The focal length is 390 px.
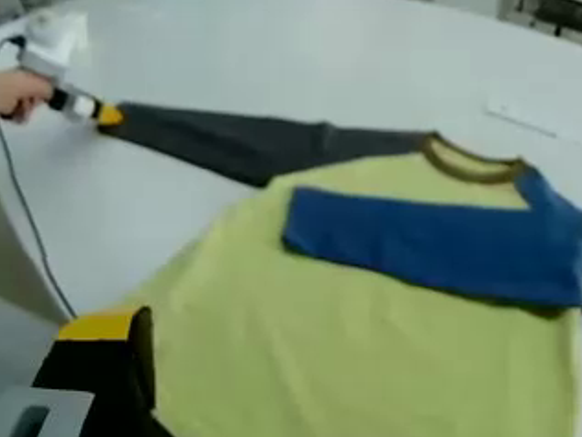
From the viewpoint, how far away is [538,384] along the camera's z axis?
0.235m

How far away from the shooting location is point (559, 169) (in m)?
0.415

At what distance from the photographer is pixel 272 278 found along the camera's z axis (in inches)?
13.23

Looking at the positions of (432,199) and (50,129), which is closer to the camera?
(432,199)

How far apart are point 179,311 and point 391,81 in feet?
1.627

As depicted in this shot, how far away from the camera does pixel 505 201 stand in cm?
38.1

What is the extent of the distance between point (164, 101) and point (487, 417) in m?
0.578

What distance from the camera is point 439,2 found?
6.832 feet

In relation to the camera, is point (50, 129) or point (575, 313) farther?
point (50, 129)

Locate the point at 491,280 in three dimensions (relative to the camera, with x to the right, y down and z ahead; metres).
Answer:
(0.170, 0.060, 0.306)

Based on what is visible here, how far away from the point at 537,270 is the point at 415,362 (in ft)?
0.477

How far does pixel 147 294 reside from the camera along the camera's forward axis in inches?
12.74

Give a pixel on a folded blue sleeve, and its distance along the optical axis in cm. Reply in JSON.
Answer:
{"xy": [428, 245], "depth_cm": 34.6}

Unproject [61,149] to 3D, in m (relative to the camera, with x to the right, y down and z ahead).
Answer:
(-0.338, -0.078, 0.490)

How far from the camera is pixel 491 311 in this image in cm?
29.1

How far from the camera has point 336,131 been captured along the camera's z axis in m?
0.497

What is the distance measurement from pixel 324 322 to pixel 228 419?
10.9 cm

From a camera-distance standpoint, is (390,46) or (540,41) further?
(540,41)
